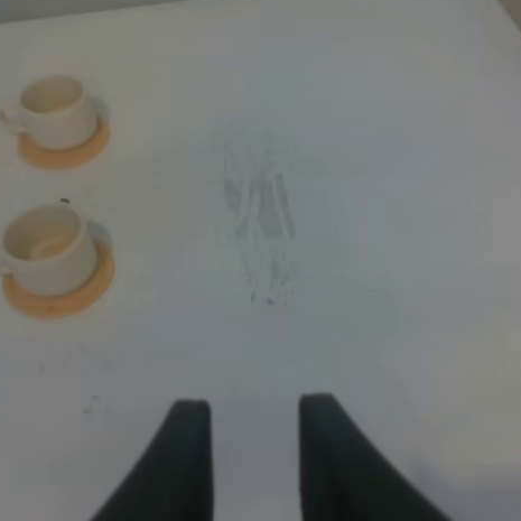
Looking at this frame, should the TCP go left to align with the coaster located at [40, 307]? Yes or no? Yes.
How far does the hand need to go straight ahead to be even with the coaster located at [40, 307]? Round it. It's 28 cm.
